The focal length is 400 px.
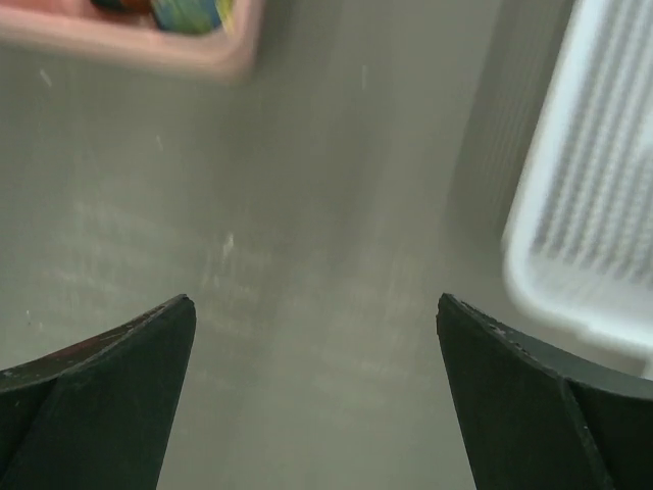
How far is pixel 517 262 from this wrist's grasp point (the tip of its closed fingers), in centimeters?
22.3

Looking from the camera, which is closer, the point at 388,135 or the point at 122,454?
the point at 122,454

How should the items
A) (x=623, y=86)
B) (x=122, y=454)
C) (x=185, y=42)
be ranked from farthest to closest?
(x=623, y=86)
(x=185, y=42)
(x=122, y=454)

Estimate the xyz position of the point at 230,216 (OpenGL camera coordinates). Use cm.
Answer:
(-8.4, 2.7, -34.9)

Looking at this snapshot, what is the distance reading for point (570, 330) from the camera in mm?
353

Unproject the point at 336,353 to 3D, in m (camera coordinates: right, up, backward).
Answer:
(0.009, -0.094, -0.357)

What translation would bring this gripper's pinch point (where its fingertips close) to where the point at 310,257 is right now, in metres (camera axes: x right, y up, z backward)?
(-0.010, 0.012, -0.202)

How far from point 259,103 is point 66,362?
0.978ft

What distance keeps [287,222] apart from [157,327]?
241 mm

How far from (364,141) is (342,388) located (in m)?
0.219

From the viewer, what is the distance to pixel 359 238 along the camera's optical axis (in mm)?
349

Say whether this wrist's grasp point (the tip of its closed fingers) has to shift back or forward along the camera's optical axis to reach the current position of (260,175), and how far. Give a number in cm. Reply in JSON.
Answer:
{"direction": "forward", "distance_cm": 19.7}

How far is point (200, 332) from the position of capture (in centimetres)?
35.8

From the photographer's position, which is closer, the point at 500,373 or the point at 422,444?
the point at 500,373

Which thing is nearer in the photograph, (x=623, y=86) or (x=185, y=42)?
(x=185, y=42)

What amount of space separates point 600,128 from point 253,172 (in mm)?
297

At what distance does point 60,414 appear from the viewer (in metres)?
0.071

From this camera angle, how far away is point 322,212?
1.142ft

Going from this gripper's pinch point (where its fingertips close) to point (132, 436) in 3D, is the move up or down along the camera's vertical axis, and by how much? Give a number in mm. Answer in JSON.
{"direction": "down", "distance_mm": 27}

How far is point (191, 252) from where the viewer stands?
35.2 cm

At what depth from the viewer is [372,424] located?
0.362 m

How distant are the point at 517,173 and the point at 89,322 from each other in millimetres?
402

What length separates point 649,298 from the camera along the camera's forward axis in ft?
1.082

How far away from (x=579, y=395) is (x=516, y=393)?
23mm

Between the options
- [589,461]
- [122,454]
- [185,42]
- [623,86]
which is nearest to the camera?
[589,461]

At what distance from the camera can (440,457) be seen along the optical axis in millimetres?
364

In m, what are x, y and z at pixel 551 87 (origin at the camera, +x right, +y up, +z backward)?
(0.191, 0.137, -0.336)
